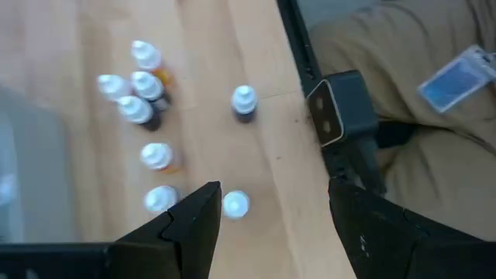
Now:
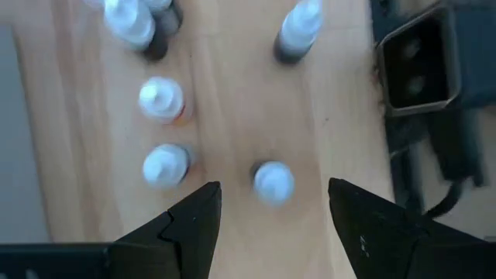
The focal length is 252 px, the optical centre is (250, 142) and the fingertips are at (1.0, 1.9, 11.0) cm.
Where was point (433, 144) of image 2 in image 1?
[353, 168]
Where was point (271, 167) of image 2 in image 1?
[235, 195]
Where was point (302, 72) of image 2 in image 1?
[256, 126]
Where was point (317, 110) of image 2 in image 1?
[270, 152]
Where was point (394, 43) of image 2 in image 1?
[312, 101]
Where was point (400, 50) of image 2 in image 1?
[316, 105]
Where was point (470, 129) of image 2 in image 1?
[366, 154]
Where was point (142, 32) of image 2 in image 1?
[144, 114]
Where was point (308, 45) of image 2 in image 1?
[251, 110]
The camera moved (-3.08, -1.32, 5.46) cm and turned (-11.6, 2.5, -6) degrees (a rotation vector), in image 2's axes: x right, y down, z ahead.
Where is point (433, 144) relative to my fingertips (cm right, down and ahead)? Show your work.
In image 1: (353, 168)
Lens distortion: small
With the camera's turn undone = (353, 168) rotated by (11.6, -2.5, 6) degrees = (339, 127)
Disparity in x = 339 − 433 = -94 px
Pixels from centre = 339 − 250 = 89 px
Depth = (focal length × move right − pixels from centre × move ahead) ÷ disparity = (252 × (-3.08) − 89 × 5.46) ÷ (-94) = (-776.16 − 485.94) ÷ (-94) = -1262.1 ÷ (-94) = 13.4 cm
Right of the camera ≈ 9.9 cm
Down from the camera ≈ 0.1 cm
From the fingertips = (right, down, depth) − fingertips = (9.9, 0.1, 13.4) − (1.0, 1.9, 11.0) = (8.9, -1.8, 2.4) cm
Between the fingers? no
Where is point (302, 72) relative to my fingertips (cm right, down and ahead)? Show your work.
In image 1: (256, 126)
Lens distortion: small
With the camera's turn undone = (256, 126) rotated by (11.6, -2.5, 6) degrees = (249, 74)
Disparity in x = 249 − 302 = -53 px
Pixels from centre = 249 − 250 = -1 px
Depth = (focal length × move right − pixels from centre × move ahead) ÷ disparity = (252 × (-3.08) − (-1) × 5.46) ÷ (-53) = (-776.16 − (-5.46)) ÷ (-53) = -770.7 ÷ (-53) = 14.5 cm
Right of the camera = (x − centre x) × depth ÷ focal length = (302 − 250) × 14.5 ÷ 252 = 3.0 cm
Down from the camera = (y − centre y) × depth ÷ focal length = (72 − 142) × 14.5 ÷ 252 = -4.0 cm
From the fingertips = (right, down, depth) − fingertips = (3.0, -4.0, 14.5) − (1.0, 1.9, 11.0) = (2.0, -5.9, 3.5) cm
Between the fingers? no
